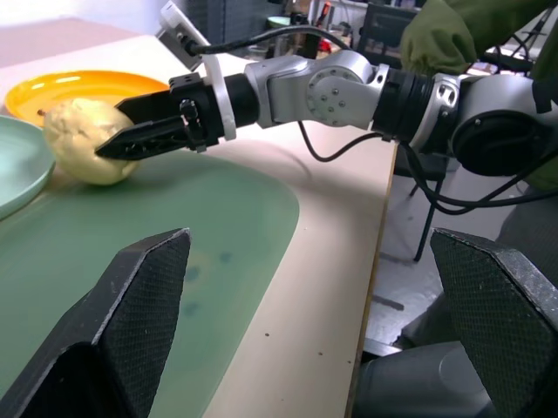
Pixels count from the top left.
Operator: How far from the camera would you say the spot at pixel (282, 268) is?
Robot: Close to 27.5 cm.
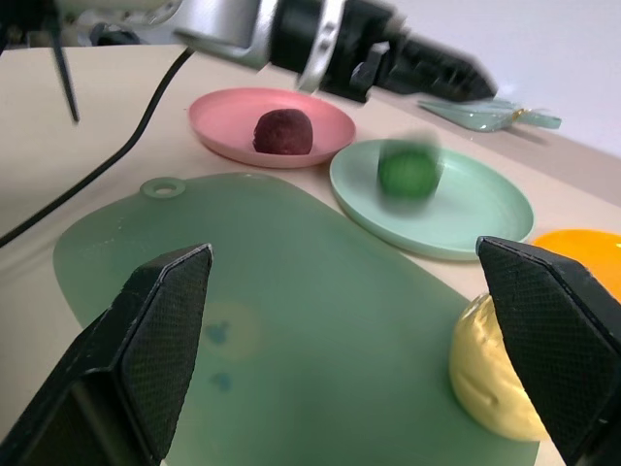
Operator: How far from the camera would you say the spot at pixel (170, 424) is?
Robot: Close to 7.2 cm.
